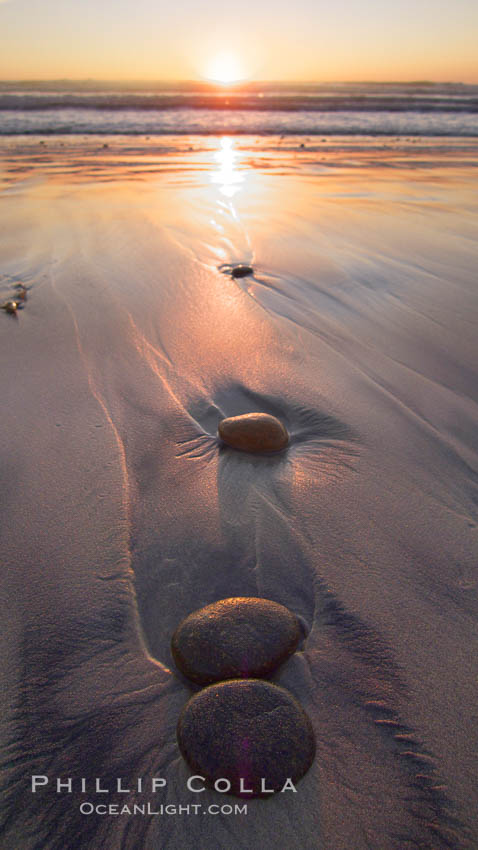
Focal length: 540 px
(1) what is distance of the dark stone at 246,737 to the camera
I need it in mm. Reply in plain English.
Solution: 409 mm or so.
(2) Along the viewing direction, how far away is point 391,621 (mm)? Reply in plain English.
Solution: 514 mm, roughly.
(3) Less than 370 mm between the lens and point 344,567? Return a boolean.
Solution: False
(4) what is distance of point 145,557 to the camera
I need it in mm. Reply in plain English.
Solution: I'd estimate 574 mm.
(5) What's the spatial distance between the dark stone at 246,737 and point 77,615 (mm)? Reply in plain English.
Solution: Just about 200 mm.
(6) Find the distance between point 77,615 and the camera. I need it in mm. Reply in plain English.
Solution: Point 77,615 sits about 518 mm away.
